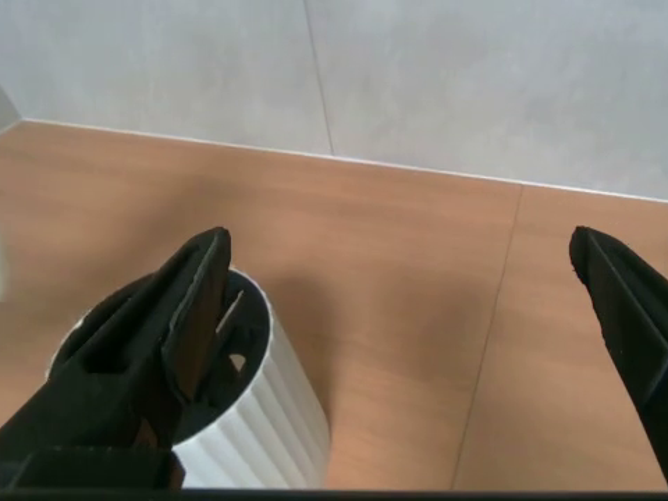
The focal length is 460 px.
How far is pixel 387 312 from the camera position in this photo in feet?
1.815

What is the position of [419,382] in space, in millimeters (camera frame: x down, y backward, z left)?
(141, -482, -92)

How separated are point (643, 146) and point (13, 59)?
1.091 m

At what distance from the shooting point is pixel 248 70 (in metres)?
0.691

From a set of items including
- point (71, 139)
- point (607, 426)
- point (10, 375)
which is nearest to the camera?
point (607, 426)

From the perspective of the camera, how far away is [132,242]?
729 millimetres

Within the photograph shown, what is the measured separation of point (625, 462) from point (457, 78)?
1.494ft

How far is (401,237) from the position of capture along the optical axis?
635mm

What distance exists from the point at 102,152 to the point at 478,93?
724 mm

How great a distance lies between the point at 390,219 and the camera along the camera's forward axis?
0.657 metres

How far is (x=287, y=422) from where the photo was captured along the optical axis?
1.100 ft

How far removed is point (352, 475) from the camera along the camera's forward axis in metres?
0.427

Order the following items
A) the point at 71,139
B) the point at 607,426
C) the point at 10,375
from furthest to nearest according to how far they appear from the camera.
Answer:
the point at 71,139 → the point at 10,375 → the point at 607,426

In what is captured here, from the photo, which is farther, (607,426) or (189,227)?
(189,227)

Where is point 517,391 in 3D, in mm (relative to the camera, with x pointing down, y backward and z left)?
(145, -454, -189)

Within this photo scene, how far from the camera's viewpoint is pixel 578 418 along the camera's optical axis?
16.70 inches

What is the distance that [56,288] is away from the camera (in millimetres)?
681

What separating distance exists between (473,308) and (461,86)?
0.279m

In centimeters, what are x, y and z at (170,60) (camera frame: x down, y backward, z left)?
(-30.4, -74.5, 25.9)

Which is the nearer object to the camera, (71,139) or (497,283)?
(497,283)

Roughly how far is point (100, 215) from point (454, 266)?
0.595 m

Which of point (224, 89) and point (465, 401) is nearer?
point (465, 401)

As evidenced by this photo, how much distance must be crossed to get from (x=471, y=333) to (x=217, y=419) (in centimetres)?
32.9
